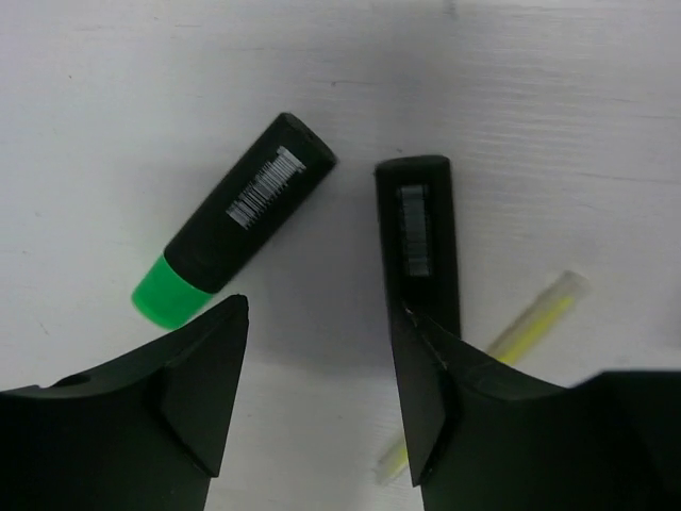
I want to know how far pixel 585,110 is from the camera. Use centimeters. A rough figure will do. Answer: 12 centimeters
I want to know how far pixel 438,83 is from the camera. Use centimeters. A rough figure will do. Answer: 12 centimeters
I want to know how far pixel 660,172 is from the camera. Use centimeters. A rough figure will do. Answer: 12 centimeters
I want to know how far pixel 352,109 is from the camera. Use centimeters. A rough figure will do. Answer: 13 centimeters
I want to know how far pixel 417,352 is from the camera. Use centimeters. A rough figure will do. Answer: 10 centimeters
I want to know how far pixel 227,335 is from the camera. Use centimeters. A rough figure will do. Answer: 12 centimeters
